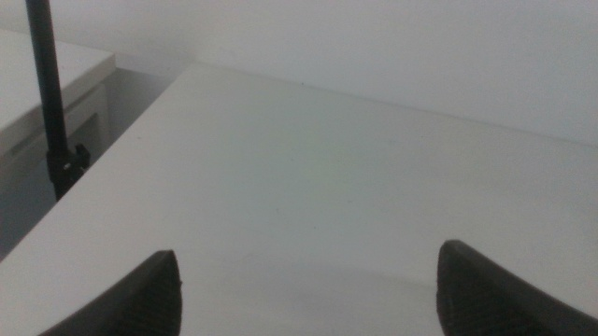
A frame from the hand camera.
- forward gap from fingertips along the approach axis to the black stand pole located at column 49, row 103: 281 millimetres
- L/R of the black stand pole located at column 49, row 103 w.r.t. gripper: left
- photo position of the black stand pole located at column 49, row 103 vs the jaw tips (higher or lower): higher
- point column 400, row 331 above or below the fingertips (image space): below
